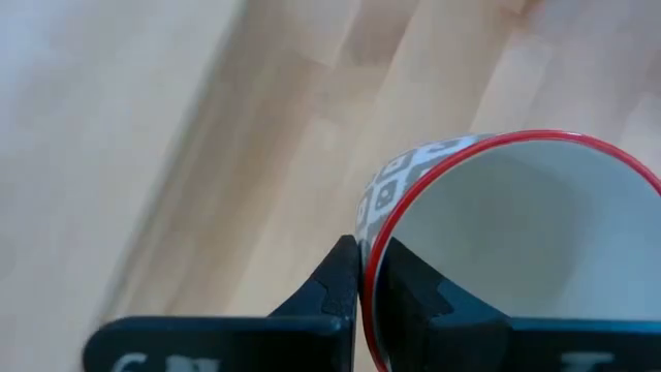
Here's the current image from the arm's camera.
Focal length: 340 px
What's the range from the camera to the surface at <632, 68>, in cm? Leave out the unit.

33.4

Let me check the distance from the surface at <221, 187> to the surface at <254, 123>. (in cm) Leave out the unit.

6.9

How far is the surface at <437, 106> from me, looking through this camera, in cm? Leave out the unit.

32.8

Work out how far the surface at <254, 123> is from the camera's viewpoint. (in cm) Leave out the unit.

32.2

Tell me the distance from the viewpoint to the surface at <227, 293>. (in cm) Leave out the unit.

32.1

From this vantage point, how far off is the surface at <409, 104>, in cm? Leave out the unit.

32.7

